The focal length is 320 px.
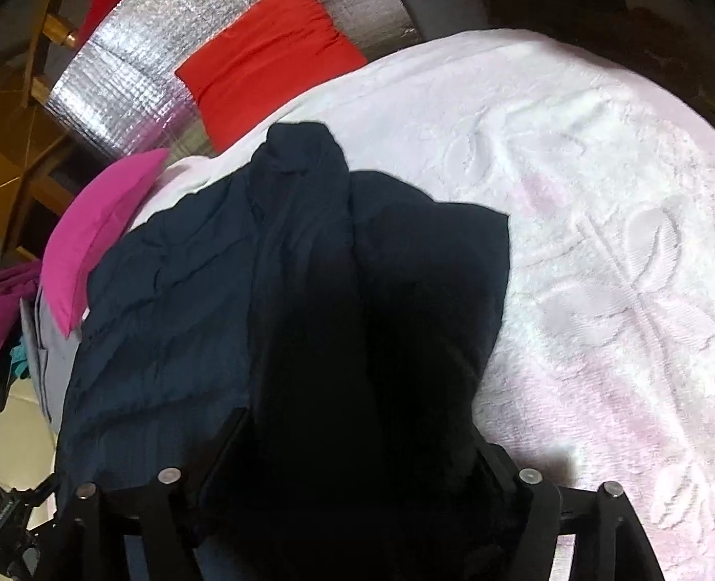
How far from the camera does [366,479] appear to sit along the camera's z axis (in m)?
0.08

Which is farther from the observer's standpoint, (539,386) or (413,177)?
(413,177)

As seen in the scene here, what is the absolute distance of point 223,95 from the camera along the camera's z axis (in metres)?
0.57

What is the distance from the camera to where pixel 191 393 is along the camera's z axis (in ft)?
0.47

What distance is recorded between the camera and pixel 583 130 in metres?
0.15

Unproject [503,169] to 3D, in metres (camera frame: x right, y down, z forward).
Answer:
(0.087, -0.075, 0.165)

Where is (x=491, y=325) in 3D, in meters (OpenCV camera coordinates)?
(0.052, 0.013, 0.115)

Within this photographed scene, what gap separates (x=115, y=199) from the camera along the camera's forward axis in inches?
16.11

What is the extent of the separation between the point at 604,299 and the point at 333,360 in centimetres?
11.7

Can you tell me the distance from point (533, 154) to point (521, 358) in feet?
0.42

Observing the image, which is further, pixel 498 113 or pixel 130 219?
pixel 130 219

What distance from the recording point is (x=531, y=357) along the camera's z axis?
11.0 centimetres

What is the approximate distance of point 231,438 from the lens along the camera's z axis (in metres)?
0.08

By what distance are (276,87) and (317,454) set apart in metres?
0.66

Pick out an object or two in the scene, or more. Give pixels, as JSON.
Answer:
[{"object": "blanket", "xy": [621, 274]}]

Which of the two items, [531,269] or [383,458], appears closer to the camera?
[383,458]

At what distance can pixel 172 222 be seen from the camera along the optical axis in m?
0.21

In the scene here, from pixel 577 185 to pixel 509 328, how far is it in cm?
9.6
